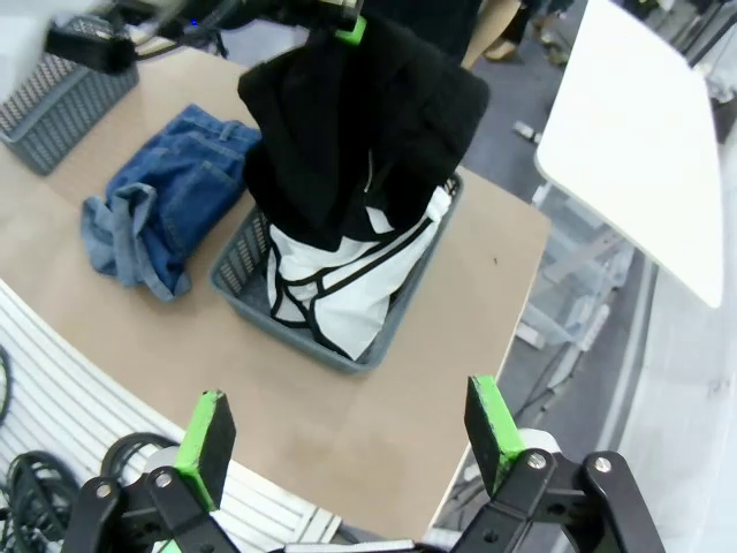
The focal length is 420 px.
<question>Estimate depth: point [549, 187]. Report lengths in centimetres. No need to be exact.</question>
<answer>about 167 cm</answer>
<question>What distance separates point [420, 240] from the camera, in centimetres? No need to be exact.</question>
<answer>about 51 cm</answer>
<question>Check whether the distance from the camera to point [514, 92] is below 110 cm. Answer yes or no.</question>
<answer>no</answer>
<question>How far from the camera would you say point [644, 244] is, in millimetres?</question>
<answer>about 753 mm</answer>
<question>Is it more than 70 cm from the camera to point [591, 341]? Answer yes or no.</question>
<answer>yes</answer>
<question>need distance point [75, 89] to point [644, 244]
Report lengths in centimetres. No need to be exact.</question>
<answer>about 113 cm</answer>
